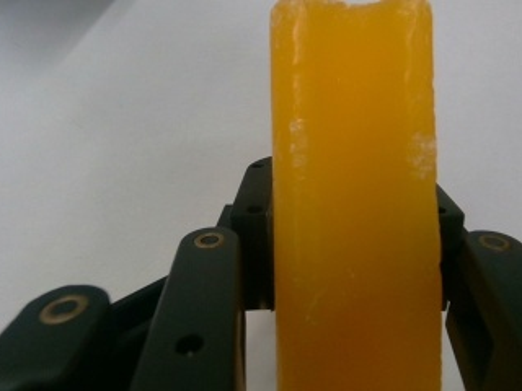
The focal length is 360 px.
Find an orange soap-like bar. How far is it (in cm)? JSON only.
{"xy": [358, 240], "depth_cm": 7.3}
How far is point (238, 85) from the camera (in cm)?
17.0
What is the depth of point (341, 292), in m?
0.073
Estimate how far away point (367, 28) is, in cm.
7.3
